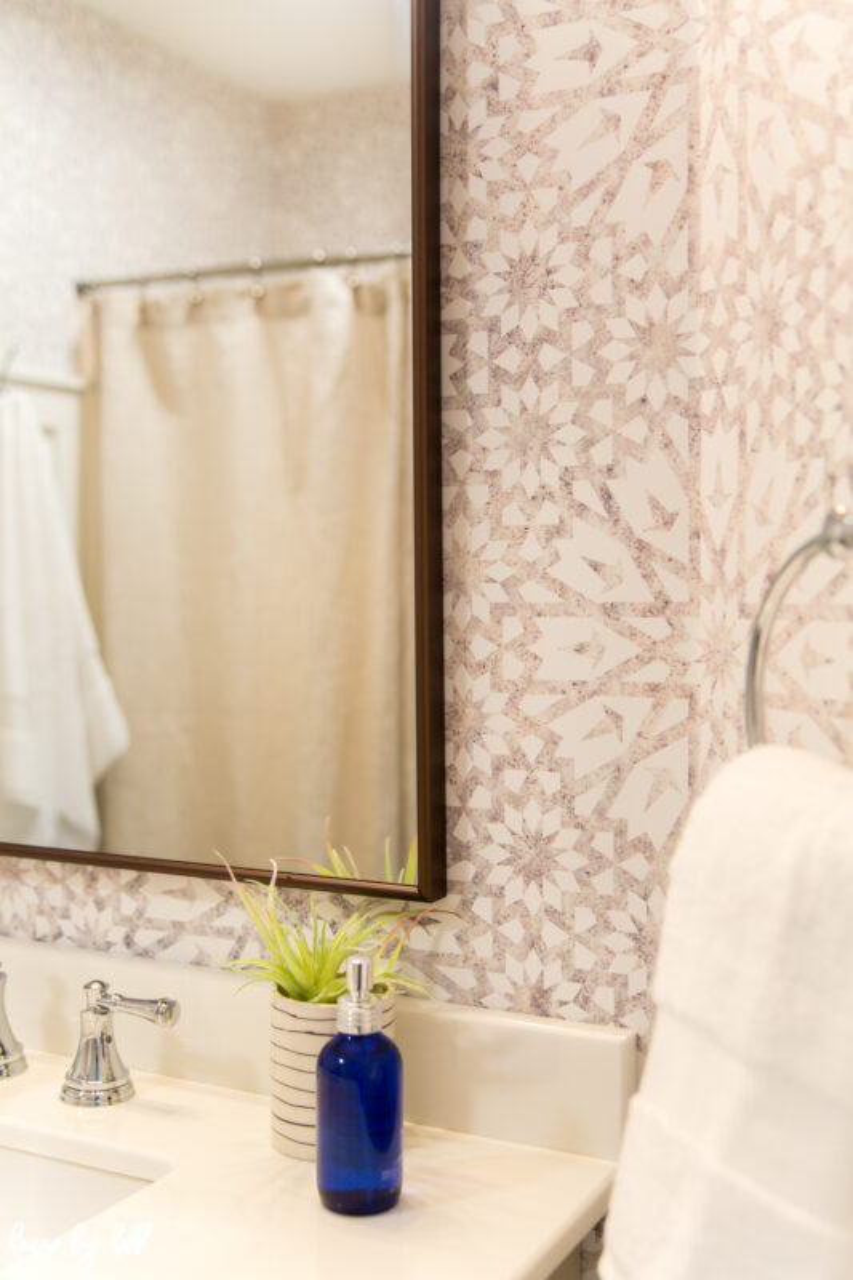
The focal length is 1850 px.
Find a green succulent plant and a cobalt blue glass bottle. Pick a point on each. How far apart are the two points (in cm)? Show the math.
Green succulent plant: at (322, 944), depth: about 153.6 cm
Cobalt blue glass bottle: at (359, 1106), depth: about 140.1 cm
Offset across the image: about 10.6 cm
Depth offset = 153.6 - 140.1 = 13.5 cm
Straight-line distance = sqrt(offset across the image^2 + depth offset^2) = sqrt(10.6^2 + 13.5^2) = 17.2 cm
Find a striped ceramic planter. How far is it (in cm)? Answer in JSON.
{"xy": [301, 1069], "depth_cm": 150.5}
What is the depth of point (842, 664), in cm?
125.1
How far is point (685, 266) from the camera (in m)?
1.483
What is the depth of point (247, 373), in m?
1.646
